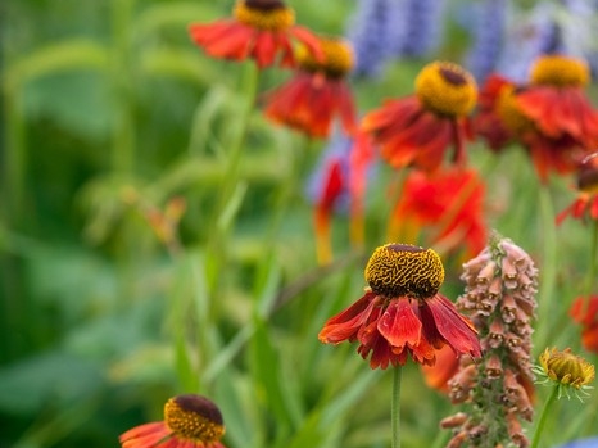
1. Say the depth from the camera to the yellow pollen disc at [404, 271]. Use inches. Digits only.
19.1
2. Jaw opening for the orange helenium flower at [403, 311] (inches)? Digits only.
1.5
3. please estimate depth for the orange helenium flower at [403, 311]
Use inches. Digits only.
18.9
